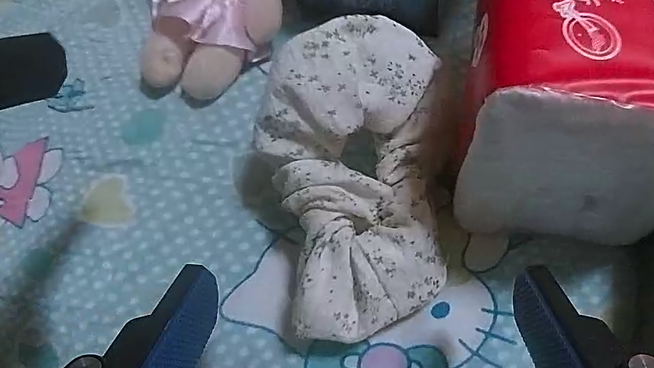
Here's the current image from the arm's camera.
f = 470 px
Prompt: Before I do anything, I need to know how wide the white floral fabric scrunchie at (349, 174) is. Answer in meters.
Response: 0.055 meters.

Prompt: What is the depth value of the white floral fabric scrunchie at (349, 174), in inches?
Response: 6.0 inches.

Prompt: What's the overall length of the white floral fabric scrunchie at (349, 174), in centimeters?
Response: 10.7 centimeters.

